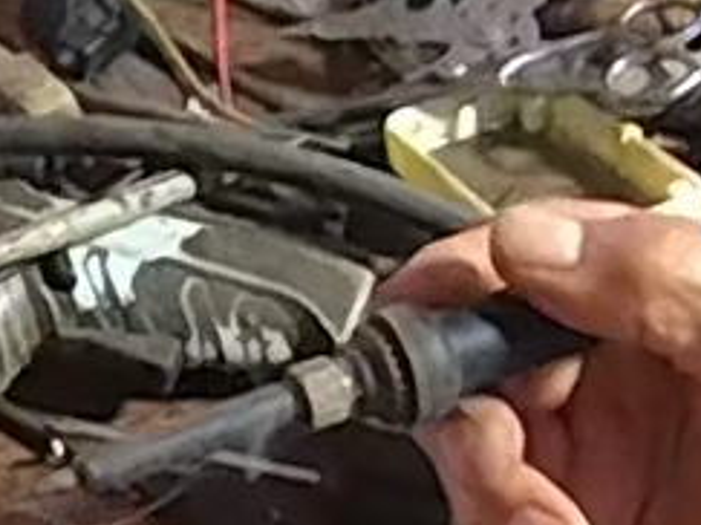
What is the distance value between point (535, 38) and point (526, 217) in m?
0.213

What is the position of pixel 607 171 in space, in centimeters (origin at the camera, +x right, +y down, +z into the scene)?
(7.7, -2.7, 48.7)

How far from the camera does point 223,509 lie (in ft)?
1.351

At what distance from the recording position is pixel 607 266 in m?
0.298

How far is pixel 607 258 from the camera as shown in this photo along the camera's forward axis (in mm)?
297

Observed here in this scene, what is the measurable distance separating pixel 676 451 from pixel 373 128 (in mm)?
184

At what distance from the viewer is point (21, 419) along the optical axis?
0.432 meters

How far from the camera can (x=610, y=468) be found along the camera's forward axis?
0.347 m

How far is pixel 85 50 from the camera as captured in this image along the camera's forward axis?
52.6 centimetres

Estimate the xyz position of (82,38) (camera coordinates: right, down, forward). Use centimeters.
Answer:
(-8.7, -7.2, 52.7)

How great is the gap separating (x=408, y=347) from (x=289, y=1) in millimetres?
299

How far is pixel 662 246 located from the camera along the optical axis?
0.990ft

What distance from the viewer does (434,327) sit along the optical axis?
30.1 cm

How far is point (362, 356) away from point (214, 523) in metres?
0.126

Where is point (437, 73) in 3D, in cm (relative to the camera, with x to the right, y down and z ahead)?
(2.6, -5.7, 49.3)

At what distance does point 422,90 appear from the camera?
0.496m

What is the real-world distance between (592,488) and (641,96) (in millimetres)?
166
